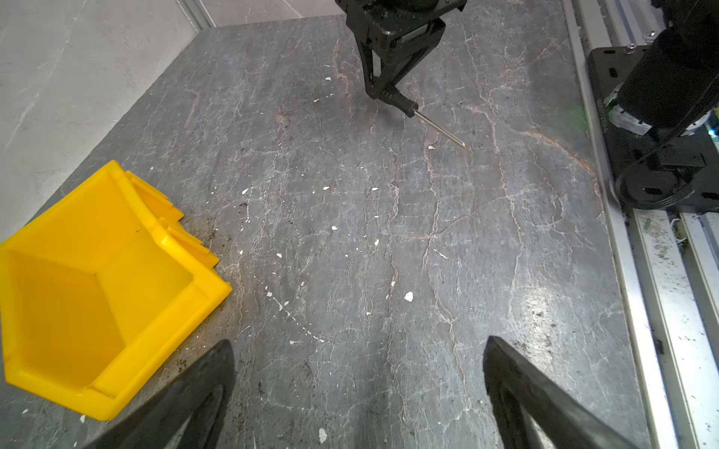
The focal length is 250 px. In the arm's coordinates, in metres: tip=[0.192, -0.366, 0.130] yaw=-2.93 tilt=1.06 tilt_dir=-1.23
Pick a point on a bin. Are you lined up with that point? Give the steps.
Bin: at (111, 284)
Spot straight below the gripper: (392, 378)
Error right in the image ≈ -0.311 m
Error up in the image ≈ 0.091 m
Image right, in the arm's axes = (cos(yaw), sin(yaw)) = (cos(-2.93), sin(-2.93)) = (-0.978, -0.210)
Image up, in the arm's axes = (-sin(yaw), cos(yaw)) = (0.210, -0.978)
Move = error right × image right + error up × image up = -0.311 × (-0.978, -0.210) + 0.091 × (0.210, -0.978) = (0.323, -0.024) m
Goal = tip + move = (0.192, -0.366) + (0.323, -0.024) = (0.515, -0.390) m
Length of the move = √(0.323² + (-0.024)²) = 0.324 m
Lined up (within 0.02 m)? 0.324 ≥ 0.02, so no
